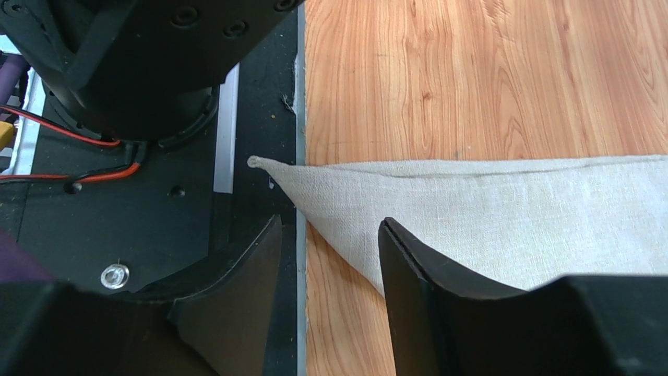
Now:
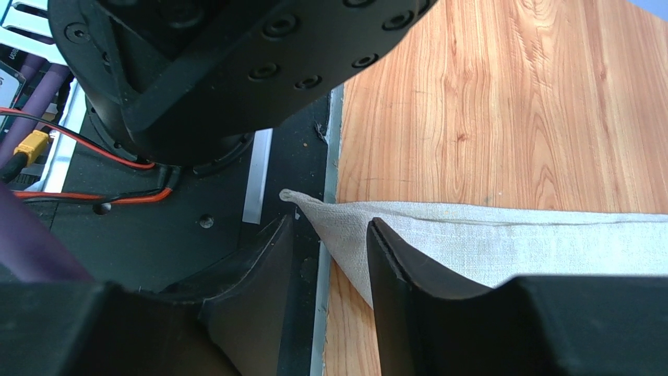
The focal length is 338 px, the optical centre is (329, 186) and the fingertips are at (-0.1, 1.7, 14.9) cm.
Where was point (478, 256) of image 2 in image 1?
[450, 207]
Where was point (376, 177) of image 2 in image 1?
[344, 140]
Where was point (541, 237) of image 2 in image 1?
[512, 185]
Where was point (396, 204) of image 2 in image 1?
[366, 164]
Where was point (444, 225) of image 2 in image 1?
[415, 180]
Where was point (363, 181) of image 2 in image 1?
[331, 145]
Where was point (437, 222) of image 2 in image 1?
[407, 178]
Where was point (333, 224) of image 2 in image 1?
[303, 186]
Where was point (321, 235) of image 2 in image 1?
[294, 198]
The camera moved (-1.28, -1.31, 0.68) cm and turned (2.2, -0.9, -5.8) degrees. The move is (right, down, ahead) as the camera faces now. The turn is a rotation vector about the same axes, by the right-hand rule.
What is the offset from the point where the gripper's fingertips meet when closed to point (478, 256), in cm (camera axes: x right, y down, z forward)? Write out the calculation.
In image 1: (450, 207)
Lens distortion: small
Corrected for the turn = (450, 207) rotated by (-2.2, 0.9, 5.8) degrees = (453, 233)
Shift in x = 453 - 478 = -25 px
Pixels from centre = 453 - 329 = 124 px
Depth = (focal length * move right - pixels from centre * move ahead) / shift = (338 * (-1.28) - 124 * 0.68) / (-25) = (-432.64 - 84.32) / (-25) = -516.96 / (-25) = 20.7 cm
Right of the camera = (x - centre x) * depth / focal length = (478 - 329) * 20.7 / 338 = 9.1 cm
Down from the camera = (y - centre y) * depth / focal length = (256 - 186) * 20.7 / 338 = 4.3 cm
From the fingertips = (right, down, depth) - fingertips = (9.1, 4.3, 20.7) - (-0.1, 1.7, 14.9) = (9.2, 2.6, 5.8) cm
Between the fingers? no
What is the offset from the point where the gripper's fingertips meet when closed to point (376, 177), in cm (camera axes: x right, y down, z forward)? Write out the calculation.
In image 1: (344, 140)
Lens distortion: small
Corrected for the turn = (344, 140) rotated by (-2.2, 0.9, 5.8) degrees = (353, 155)
Shift in x = 353 - 376 = -23 px
Pixels from centre = 353 - 329 = 24 px
Depth = (focal length * move right - pixels from centre * move ahead) / shift = (338 * (-1.28) - 24 * 0.68) / (-23) = (-432.64 - 16.32) / (-23) = -448.96 / (-23) = 19.5 cm
Right of the camera = (x - centre x) * depth / focal length = (376 - 329) * 19.5 / 338 = 2.7 cm
Down from the camera = (y - centre y) * depth / focal length = (177 - 186) * 19.5 / 338 = -0.5 cm
From the fingertips = (right, down, depth) - fingertips = (2.7, -0.5, 19.5) - (-0.1, 1.7, 14.9) = (2.8, -2.2, 4.6) cm
Between the fingers? no
